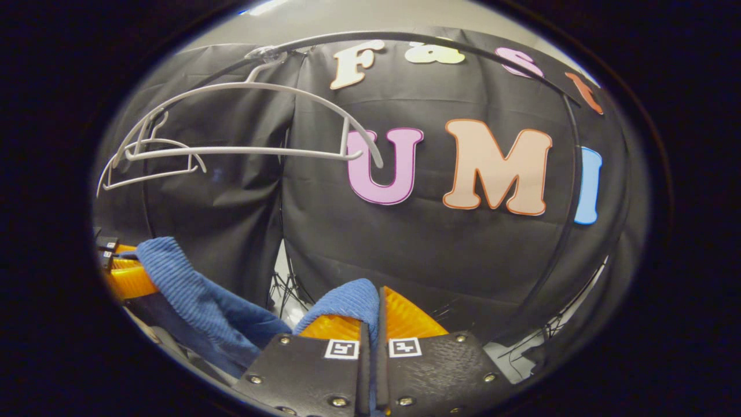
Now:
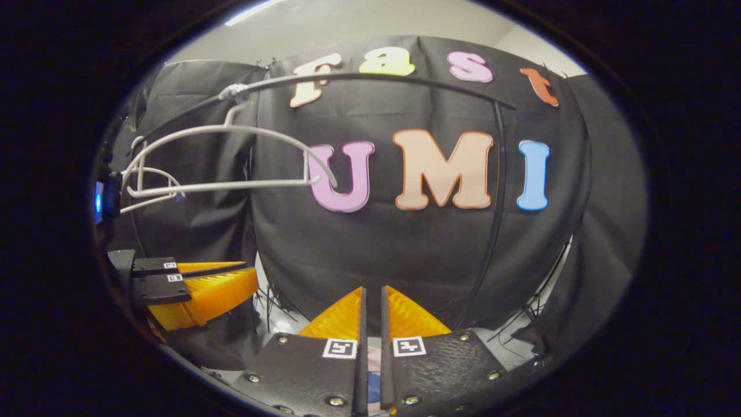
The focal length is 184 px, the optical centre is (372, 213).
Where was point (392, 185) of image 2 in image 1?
[439, 180]
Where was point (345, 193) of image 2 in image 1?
[386, 184]
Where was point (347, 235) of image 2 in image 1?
[383, 231]
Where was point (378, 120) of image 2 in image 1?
[428, 107]
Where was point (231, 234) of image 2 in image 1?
[256, 218]
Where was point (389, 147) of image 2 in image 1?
[439, 137]
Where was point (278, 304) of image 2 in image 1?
[295, 295]
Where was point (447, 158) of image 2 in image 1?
[504, 155]
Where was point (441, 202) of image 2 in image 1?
[494, 205]
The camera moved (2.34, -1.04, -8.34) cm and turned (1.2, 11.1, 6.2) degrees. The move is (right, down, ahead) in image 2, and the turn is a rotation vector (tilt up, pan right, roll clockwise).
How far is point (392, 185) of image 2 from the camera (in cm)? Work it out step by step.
In image 1: (439, 180)
Lens distortion: small
Without the rotation = (439, 180) rotated by (-1.2, -11.1, -6.2) degrees = (397, 181)
Shift in x = 397 − 392 = 5 px, too small to triangulate
Estimated depth ≈ 64.6 cm
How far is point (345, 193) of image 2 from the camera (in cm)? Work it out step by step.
In image 1: (386, 184)
Lens distortion: small
Without the rotation = (386, 184) rotated by (-1.2, -11.1, -6.2) degrees = (347, 188)
Shift in y = 188 − 193 = -5 px, too small to triangulate
Estimated depth ≈ 70.3 cm
